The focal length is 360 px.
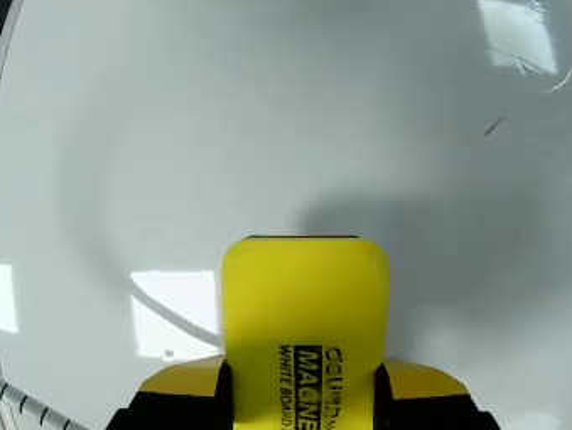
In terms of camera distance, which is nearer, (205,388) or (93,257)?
(205,388)

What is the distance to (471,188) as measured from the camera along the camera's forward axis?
0.526 ft

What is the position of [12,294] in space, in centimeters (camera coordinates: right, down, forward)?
(-18.5, 5.4, 18.4)

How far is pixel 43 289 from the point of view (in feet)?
0.594

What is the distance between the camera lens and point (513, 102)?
0.159 meters

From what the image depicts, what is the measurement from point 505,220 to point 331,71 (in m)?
0.118

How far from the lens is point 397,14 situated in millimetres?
168

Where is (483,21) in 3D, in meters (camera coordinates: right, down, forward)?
(0.115, -0.114, 0.163)

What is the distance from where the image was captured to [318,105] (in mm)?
170

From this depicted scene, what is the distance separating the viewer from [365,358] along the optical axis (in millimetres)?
91

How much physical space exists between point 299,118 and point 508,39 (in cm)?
13.6

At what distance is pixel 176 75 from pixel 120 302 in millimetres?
128

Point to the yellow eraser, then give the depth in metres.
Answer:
(306, 321), 0.093 metres

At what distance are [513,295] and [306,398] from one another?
0.427 ft

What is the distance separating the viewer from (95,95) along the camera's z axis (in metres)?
0.183

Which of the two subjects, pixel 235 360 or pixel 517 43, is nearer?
pixel 235 360

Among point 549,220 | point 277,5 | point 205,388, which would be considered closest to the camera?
point 205,388

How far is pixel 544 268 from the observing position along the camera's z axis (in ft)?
0.504
